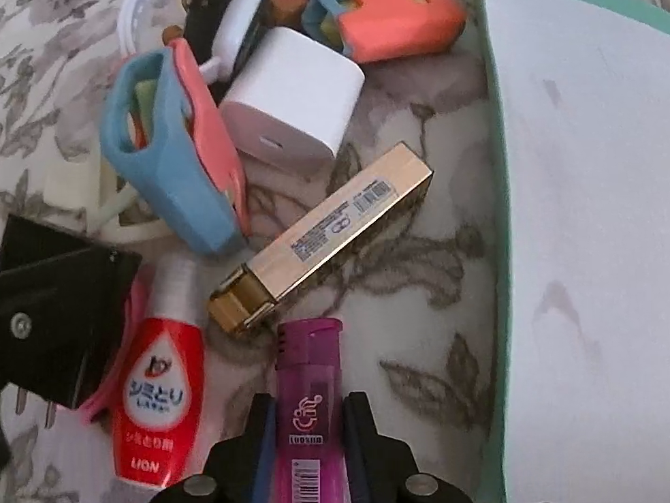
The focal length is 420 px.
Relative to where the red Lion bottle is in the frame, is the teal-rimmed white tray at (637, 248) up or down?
Up.
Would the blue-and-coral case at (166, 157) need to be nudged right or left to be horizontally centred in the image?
Right.
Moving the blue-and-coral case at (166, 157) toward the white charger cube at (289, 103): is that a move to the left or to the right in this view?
Right.
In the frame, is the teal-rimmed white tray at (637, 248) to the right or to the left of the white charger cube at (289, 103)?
Right.
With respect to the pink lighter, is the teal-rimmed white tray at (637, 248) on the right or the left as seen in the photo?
Right.
